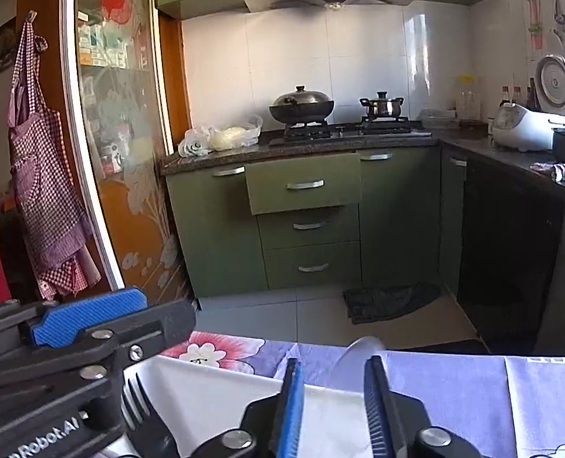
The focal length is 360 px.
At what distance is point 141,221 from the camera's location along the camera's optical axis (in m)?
1.430

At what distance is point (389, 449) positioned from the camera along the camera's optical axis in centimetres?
6.5

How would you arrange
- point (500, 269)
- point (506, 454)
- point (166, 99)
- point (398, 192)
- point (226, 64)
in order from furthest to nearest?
point (226, 64), point (166, 99), point (398, 192), point (500, 269), point (506, 454)

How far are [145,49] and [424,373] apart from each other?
69.93 inches

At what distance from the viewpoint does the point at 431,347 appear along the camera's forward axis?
1.359 metres

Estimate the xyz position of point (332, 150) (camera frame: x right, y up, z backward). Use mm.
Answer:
(208, 341, -1533)

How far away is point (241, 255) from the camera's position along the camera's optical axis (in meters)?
1.768

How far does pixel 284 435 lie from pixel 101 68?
1.446m

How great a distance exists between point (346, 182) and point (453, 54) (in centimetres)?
123.1

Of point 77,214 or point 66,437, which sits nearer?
point 66,437

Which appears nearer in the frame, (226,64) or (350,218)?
(350,218)

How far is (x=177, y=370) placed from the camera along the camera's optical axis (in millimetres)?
171

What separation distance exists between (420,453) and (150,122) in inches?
69.34

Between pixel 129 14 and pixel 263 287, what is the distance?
1.516m

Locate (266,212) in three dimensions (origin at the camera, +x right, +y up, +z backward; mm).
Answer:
(-71, 70, -1555)

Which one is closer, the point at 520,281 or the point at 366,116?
the point at 520,281

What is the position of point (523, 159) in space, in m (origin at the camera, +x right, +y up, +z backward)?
(0.754, 0.254, -0.964)

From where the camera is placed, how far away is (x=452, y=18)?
1.790 m

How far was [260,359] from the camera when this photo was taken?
400 millimetres

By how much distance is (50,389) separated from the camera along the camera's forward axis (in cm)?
7.0

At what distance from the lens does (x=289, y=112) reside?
169.0 centimetres

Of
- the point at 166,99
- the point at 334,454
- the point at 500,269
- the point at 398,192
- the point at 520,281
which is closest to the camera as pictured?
the point at 334,454

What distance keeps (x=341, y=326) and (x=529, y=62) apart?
1639 mm
